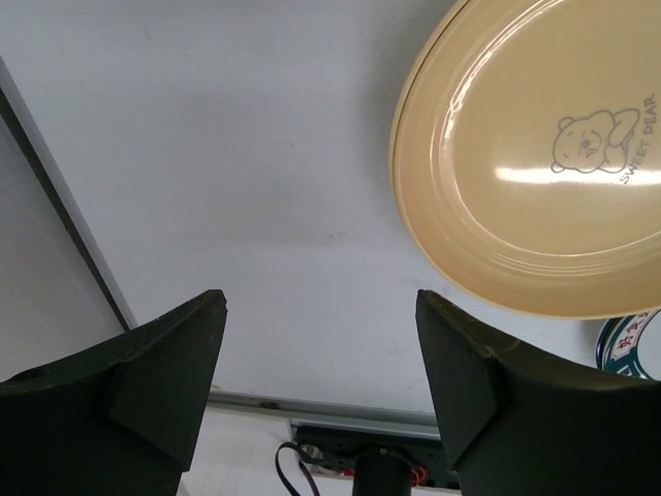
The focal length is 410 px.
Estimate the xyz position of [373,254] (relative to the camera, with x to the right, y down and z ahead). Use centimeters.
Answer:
(2.9, 0.1, 29.2)

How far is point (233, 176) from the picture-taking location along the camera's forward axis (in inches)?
10.69

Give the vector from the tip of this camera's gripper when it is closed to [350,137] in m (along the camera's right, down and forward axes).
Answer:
(0.016, -0.085, 0.092)

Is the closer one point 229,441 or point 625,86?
point 625,86

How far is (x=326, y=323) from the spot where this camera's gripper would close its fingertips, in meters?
0.201

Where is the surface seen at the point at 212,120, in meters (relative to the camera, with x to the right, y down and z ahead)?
(-0.075, -0.083, 0.249)

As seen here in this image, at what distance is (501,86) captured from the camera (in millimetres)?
194

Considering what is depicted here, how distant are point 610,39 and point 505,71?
4.4cm

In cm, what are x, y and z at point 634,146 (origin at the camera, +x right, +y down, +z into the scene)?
(15.4, -5.5, 20.5)

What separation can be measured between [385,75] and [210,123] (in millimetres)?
111

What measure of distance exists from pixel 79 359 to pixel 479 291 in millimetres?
214

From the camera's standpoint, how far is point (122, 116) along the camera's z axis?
0.258 meters

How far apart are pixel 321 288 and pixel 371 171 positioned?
0.359 ft

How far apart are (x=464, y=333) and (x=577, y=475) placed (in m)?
0.043

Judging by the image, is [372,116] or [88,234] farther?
[88,234]

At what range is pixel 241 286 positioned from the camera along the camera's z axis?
33.5 centimetres

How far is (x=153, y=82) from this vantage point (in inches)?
9.49

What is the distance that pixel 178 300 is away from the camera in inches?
14.15

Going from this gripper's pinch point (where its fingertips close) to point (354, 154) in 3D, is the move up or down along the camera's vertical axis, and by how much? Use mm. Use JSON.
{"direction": "up", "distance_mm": 77}

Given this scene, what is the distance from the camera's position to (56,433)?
0.061 meters

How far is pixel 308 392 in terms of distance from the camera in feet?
1.352

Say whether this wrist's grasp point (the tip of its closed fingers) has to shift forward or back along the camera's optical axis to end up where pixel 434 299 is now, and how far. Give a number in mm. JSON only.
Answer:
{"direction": "back", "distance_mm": 20}

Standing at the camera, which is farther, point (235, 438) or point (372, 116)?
point (235, 438)

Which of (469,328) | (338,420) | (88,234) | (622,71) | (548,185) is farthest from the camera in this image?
(338,420)

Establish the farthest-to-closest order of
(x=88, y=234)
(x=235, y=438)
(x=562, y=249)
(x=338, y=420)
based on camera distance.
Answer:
(x=235, y=438) → (x=338, y=420) → (x=88, y=234) → (x=562, y=249)

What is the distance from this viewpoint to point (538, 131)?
0.207 metres

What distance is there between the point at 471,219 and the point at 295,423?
0.320 meters
